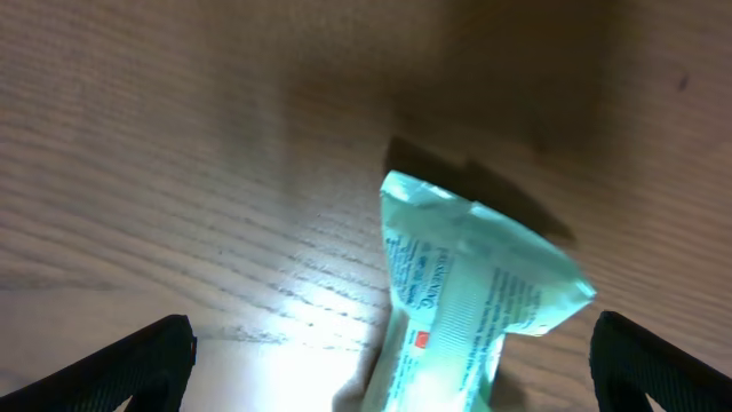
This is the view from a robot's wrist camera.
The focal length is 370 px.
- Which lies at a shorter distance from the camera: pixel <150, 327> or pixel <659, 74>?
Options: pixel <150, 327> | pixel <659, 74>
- pixel <150, 327>
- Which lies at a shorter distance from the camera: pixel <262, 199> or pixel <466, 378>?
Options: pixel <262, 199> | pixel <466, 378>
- pixel <466, 378>
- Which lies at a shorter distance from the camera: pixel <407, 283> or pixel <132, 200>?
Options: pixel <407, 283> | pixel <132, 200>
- pixel <407, 283>
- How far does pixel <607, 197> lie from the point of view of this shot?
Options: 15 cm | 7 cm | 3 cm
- 15 cm
